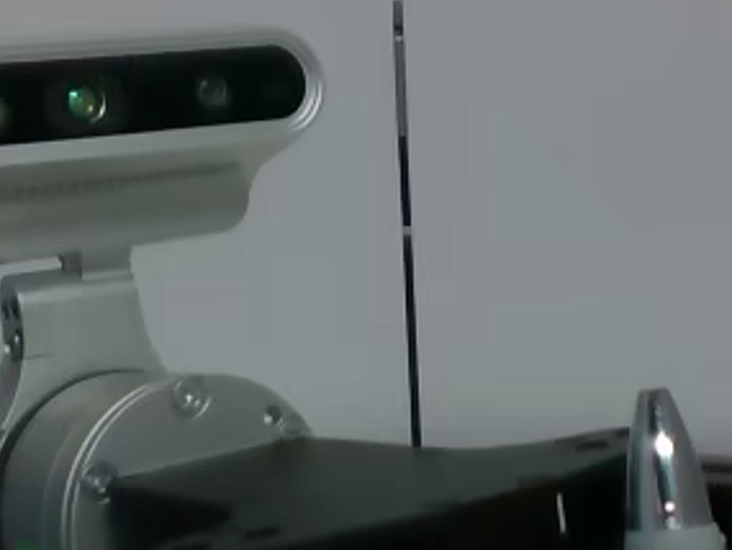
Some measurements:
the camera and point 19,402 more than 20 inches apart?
No.
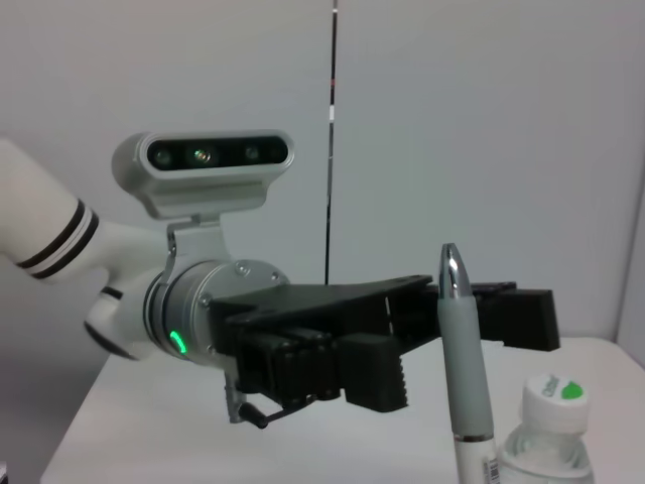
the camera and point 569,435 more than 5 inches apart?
Yes.
